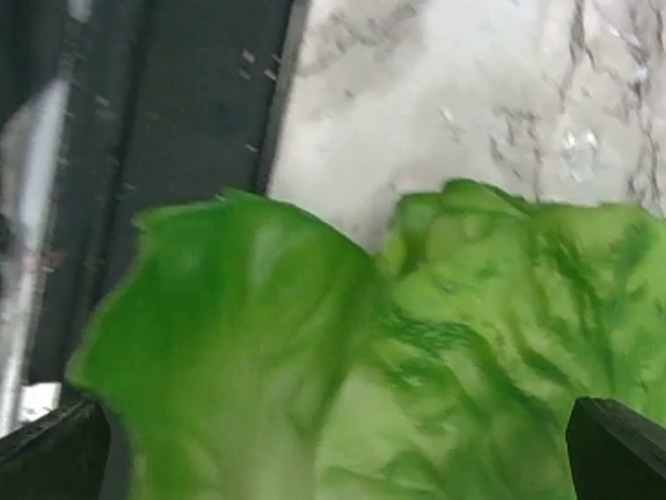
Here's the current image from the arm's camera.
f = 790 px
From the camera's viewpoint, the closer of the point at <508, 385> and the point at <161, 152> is the point at <508, 385>.
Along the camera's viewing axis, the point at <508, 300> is 15.9 cm out.
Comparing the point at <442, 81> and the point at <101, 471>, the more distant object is the point at <442, 81>.
